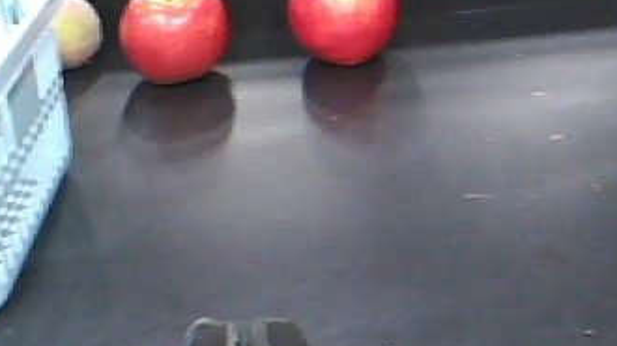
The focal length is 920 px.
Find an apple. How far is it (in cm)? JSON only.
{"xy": [344, 6], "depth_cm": 81.5}
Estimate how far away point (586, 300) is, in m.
0.52
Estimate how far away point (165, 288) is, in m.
0.58
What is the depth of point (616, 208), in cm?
59.7
